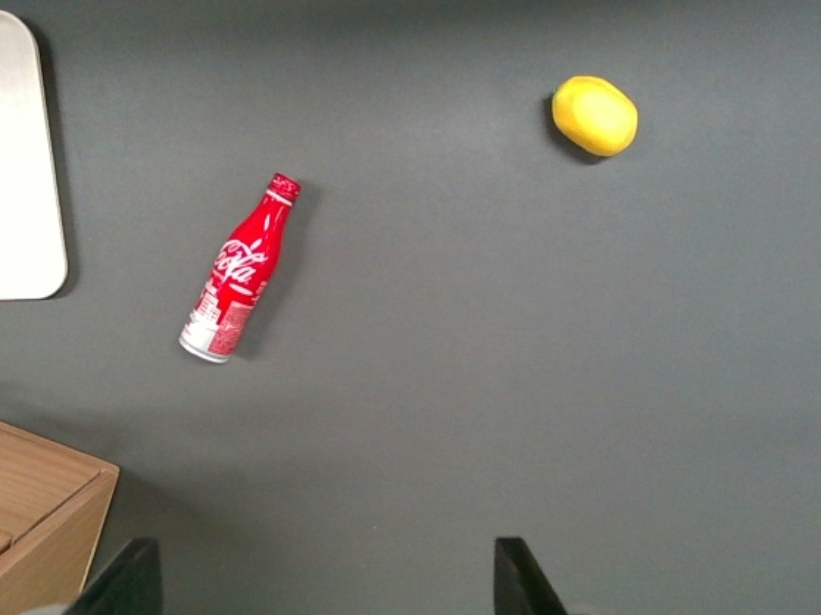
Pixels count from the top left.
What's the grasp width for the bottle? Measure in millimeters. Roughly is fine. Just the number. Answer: 51
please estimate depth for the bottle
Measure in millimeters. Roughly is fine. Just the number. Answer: 516
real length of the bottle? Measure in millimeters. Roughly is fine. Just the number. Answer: 185
